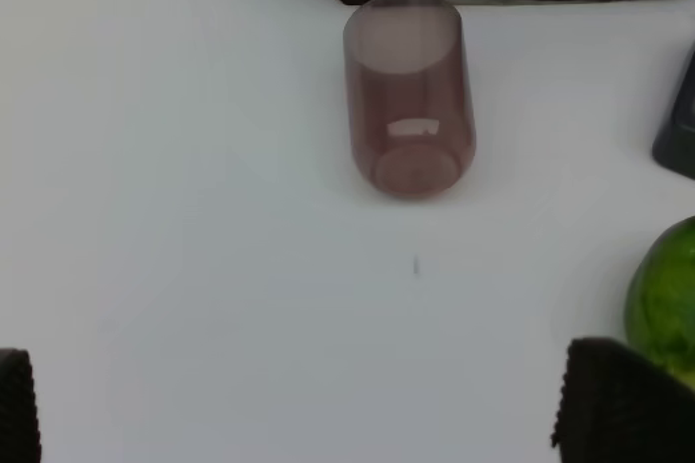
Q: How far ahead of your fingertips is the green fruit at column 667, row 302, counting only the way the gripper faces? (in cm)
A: The green fruit at column 667, row 302: 18.3cm.
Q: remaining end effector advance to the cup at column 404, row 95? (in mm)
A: 277mm forward.
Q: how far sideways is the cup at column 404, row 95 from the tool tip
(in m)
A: Something like 0.062m right.
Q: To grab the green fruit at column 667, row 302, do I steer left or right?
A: Pretty sure it's right.
